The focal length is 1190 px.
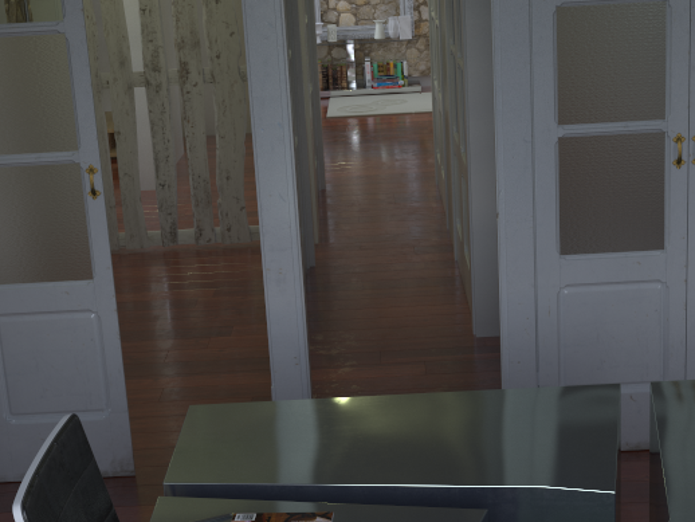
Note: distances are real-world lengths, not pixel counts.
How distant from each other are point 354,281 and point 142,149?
279cm

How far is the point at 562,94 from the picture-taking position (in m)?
3.88

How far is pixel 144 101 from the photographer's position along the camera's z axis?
27.3 feet

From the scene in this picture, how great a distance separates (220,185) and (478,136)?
7.31 feet

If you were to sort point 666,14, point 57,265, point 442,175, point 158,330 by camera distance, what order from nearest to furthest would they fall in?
point 666,14, point 57,265, point 158,330, point 442,175

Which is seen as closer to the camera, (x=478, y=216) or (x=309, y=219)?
(x=478, y=216)

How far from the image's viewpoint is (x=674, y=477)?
105 inches

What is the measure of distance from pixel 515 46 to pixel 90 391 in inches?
74.4

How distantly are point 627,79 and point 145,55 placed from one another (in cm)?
355

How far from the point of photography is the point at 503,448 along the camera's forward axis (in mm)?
2859

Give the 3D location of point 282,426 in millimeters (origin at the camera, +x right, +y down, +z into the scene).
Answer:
(-165, 419, 3057)

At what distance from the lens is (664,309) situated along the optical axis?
4.09 meters

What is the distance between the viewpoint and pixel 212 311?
5.93 metres

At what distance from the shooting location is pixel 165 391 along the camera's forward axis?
5.01m

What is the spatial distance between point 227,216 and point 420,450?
4.24m

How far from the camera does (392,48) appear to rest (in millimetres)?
12171

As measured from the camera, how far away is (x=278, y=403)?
3196 millimetres

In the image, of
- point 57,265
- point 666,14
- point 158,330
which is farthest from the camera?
point 158,330

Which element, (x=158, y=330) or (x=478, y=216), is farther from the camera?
(x=158, y=330)

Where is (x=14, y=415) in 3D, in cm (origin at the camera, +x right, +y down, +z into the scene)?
(-118, 54, 425)

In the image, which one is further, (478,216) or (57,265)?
(478,216)

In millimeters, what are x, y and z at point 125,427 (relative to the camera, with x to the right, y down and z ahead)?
(-781, 583, 4233)

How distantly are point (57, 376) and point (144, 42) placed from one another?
297 cm
